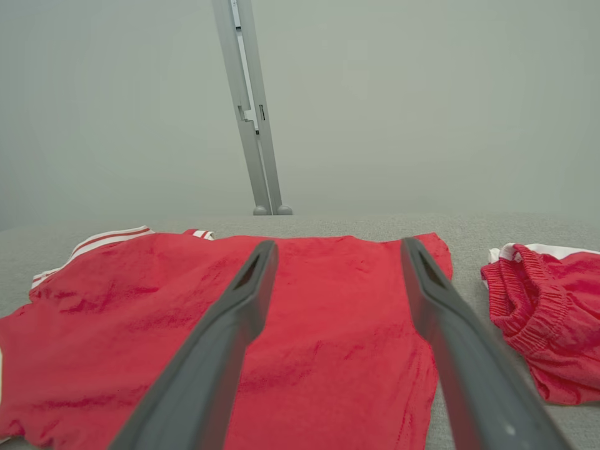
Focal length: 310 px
Depth estimate for the spot at pixel (159,21), please. Give it in metres.

0.694 metres.

How far is the spot at pixel (309,82) to the spot at pixel (581,94) (metres)?

0.608 metres.

Which is closer to the camera if you compare the spot at pixel (338,185) and the spot at pixel (309,82)?

The spot at pixel (309,82).

Tell me how far into the scene the spot at pixel (581,94) sits, measured from the camera. Give it in metres.

0.611 metres.

please estimate depth for the spot at pixel (524,337)
Give it in metres.

0.204 metres.

The spot at pixel (272,370) — depth (metres)?

0.232 metres.

